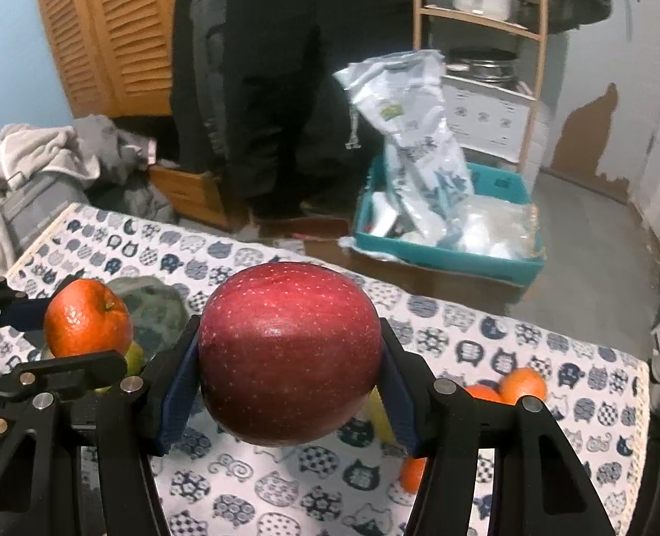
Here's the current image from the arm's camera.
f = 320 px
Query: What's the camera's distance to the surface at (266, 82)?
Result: Approx. 48.1 cm.
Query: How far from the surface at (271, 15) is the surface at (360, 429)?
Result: Approx. 62.7 cm.
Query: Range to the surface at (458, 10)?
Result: Approx. 51.2 cm.
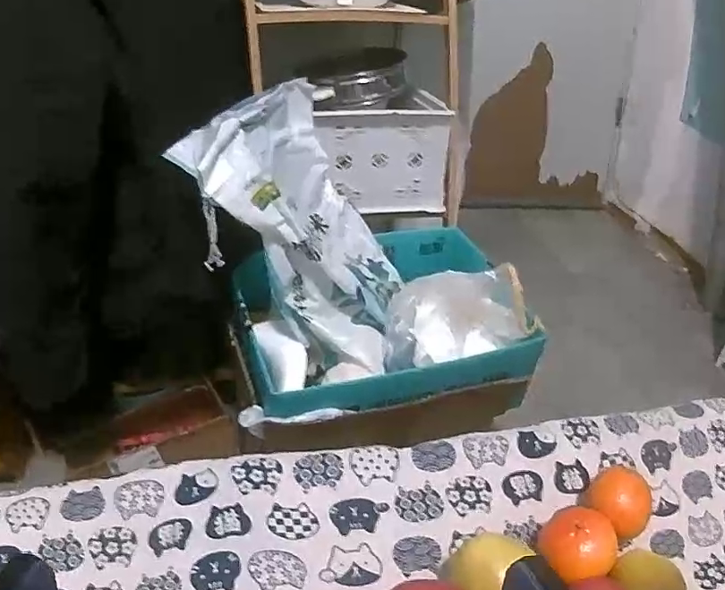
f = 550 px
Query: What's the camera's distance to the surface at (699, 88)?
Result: Approx. 144.4 cm.
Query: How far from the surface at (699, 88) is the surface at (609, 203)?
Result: Approx. 60.0 cm.
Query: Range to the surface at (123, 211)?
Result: Approx. 60.4 cm.
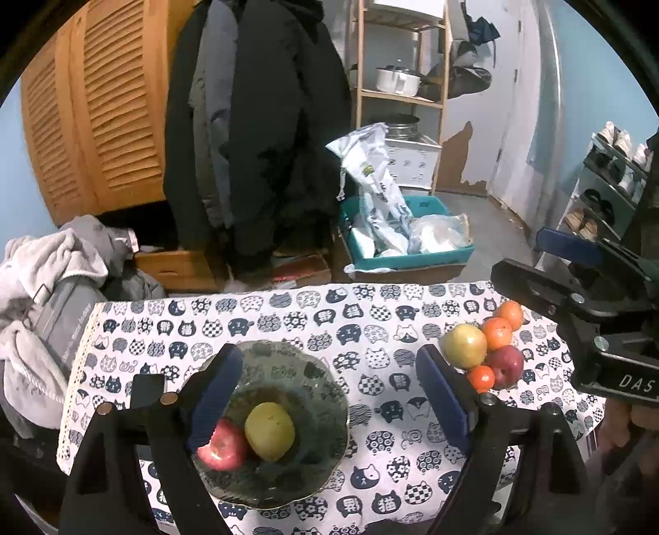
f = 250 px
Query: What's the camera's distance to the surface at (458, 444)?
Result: Approx. 6.2 cm.
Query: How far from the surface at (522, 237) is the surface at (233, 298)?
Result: Approx. 179.1 cm.
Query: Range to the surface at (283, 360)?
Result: Approx. 38.8 cm.
